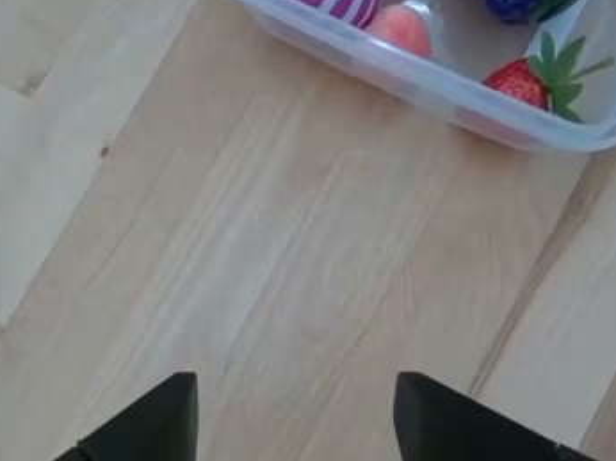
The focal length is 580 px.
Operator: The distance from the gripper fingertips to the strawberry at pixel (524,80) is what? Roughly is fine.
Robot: Approximately 176mm
